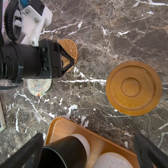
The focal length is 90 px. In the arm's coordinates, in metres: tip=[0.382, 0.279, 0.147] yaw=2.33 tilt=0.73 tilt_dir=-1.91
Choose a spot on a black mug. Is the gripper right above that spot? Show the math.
Black mug: at (64, 151)
Where the gripper would land: (110, 117)
Error right in the image ≈ -0.061 m
Error up in the image ≈ -0.041 m
Image right, in the arm's axes = (cos(yaw), sin(yaw)) = (cos(2.33), sin(2.33)) = (-0.688, 0.725)
Image up, in the arm's axes = (-sin(yaw), cos(yaw)) = (-0.725, -0.688)
Move = error right × image right + error up × image up = -0.061 × (-0.688, 0.725) + (-0.041) × (-0.725, -0.688) = (0.072, -0.016) m
New position = tip + move = (0.382, 0.279) + (0.072, -0.016) = (0.454, 0.263) m
Distance to move = √(0.072² + (-0.016)²) = 0.074 m
Lined up (within 0.02 m)? 0.074 ≥ 0.02, so no
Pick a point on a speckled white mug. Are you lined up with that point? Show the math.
Speckled white mug: at (112, 160)
Where the gripper would land: (110, 117)
Error right in the image ≈ 0.009 m
Error up in the image ≈ -0.060 m
Image right, in the arm's axes = (cos(yaw), sin(yaw)) = (cos(2.33), sin(2.33)) = (-0.688, 0.725)
Image up, in the arm's axes = (-sin(yaw), cos(yaw)) = (-0.725, -0.688)
Move = error right × image right + error up × image up = 0.009 × (-0.688, 0.725) + (-0.060) × (-0.725, -0.688) = (0.037, 0.048) m
New position = tip + move = (0.382, 0.279) + (0.037, 0.048) = (0.419, 0.327) m
Distance to move = √(0.037² + 0.048²) = 0.061 m
Lined up (within 0.02 m)? 0.061 ≥ 0.02, so no
